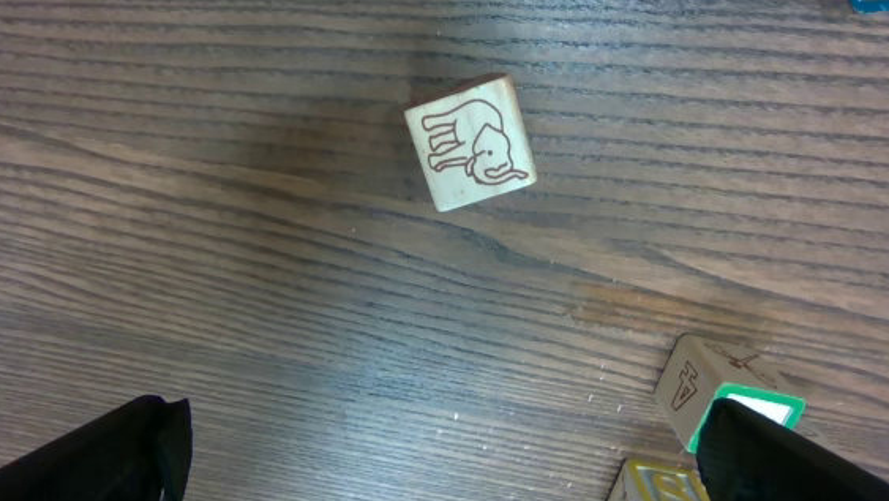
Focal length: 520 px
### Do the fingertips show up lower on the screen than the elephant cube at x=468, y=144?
Yes.

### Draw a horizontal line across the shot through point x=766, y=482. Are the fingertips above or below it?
The fingertips appear above point x=766, y=482 in the shot.

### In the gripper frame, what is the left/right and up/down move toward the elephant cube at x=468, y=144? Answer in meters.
Move the gripper 0.012 meters to the right and 0.036 meters up.

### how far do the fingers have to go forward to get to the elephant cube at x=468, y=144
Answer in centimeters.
6.6 centimeters in the pointing direction.

